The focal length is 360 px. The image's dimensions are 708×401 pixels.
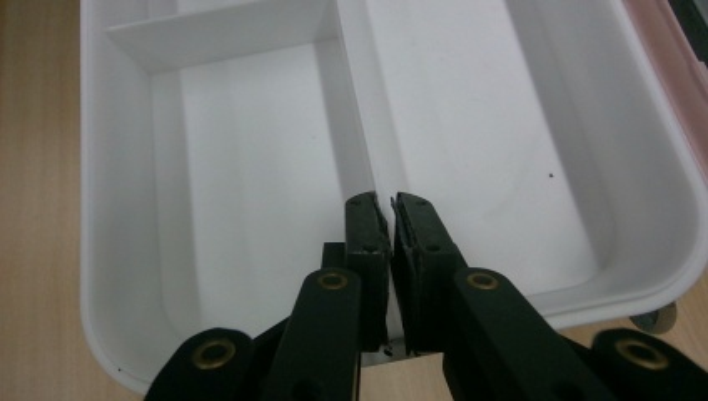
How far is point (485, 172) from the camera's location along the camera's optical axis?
0.633 ft

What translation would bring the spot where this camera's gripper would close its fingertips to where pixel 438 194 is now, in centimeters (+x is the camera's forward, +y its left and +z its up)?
(7.7, -3.5, 0.9)

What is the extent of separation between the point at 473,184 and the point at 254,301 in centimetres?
12.8

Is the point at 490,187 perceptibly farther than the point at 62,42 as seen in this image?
No

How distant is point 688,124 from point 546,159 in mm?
159

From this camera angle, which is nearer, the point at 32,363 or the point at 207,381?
the point at 207,381

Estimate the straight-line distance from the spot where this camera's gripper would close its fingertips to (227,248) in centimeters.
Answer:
11.0

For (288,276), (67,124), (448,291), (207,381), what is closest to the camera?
(207,381)

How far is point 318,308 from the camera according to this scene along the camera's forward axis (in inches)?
2.51

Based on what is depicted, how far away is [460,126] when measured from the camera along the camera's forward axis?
0.20 metres

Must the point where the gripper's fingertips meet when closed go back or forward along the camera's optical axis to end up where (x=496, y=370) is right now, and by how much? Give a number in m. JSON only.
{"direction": "back", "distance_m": 0.059}

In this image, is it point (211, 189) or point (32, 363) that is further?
point (32, 363)

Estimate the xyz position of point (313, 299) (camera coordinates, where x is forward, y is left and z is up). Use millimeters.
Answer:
(66, 7, -18)

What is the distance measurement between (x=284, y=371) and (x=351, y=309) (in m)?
0.02

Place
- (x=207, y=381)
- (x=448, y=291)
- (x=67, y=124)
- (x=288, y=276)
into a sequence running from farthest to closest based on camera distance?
(x=67, y=124), (x=288, y=276), (x=448, y=291), (x=207, y=381)

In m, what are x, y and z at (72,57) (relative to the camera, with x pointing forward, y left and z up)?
(0.330, 0.257, 0.130)

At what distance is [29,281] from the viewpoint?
0.28 metres

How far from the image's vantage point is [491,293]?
0.222 ft

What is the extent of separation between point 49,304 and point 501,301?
33.5 centimetres

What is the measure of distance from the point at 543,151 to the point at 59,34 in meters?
0.42

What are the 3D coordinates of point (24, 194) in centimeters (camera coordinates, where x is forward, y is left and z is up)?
(29.3, 26.8, 0.4)

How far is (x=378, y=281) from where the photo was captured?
0.260 feet

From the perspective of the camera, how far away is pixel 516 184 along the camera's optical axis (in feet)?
0.63

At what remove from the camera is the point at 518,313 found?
6.2 centimetres

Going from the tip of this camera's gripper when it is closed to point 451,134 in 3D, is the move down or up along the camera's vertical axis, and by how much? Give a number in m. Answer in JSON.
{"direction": "up", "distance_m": 0.042}

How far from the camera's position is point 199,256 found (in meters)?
0.19

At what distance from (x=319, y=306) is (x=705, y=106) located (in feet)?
1.08
